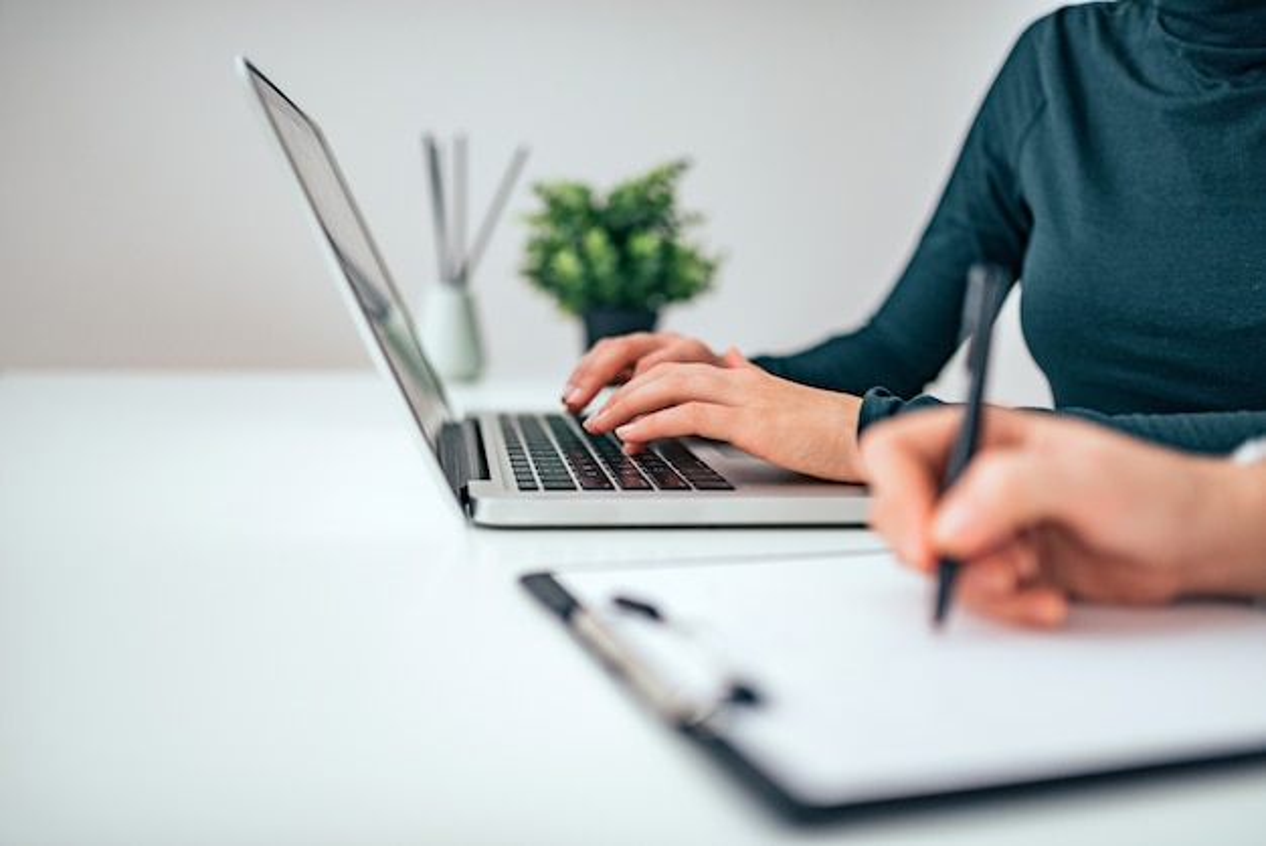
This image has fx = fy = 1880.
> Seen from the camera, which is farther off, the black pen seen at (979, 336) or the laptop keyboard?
the laptop keyboard
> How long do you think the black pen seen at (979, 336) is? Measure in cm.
13.1 centimeters
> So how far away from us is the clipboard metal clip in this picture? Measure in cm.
69.1 centimeters
